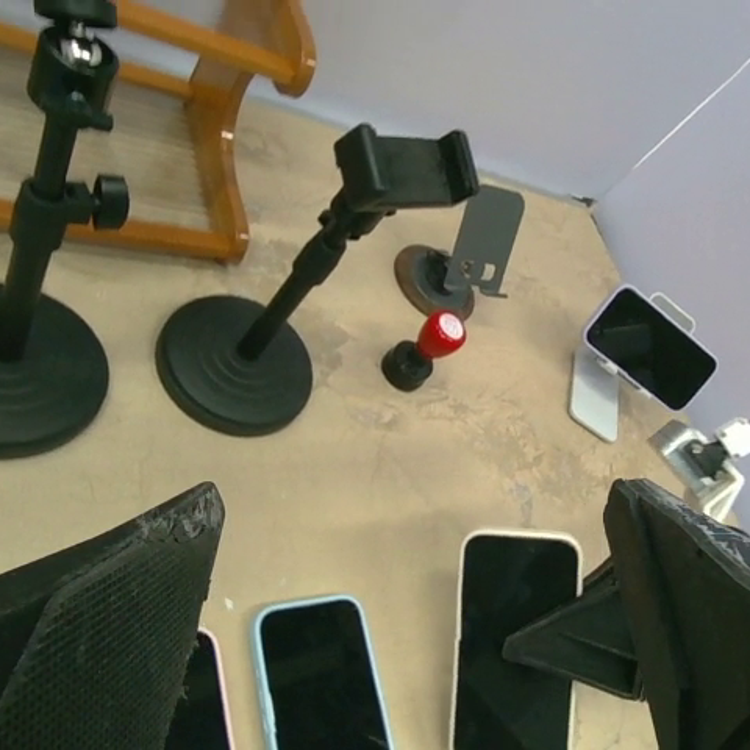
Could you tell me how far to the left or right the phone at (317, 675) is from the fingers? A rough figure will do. 0.08 m left
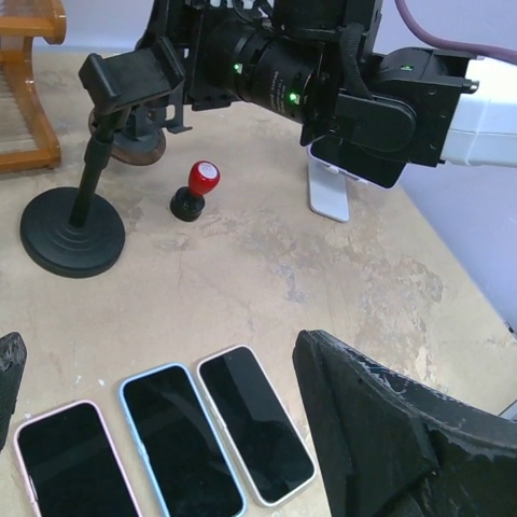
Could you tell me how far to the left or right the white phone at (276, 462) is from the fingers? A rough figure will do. 0.09 m right
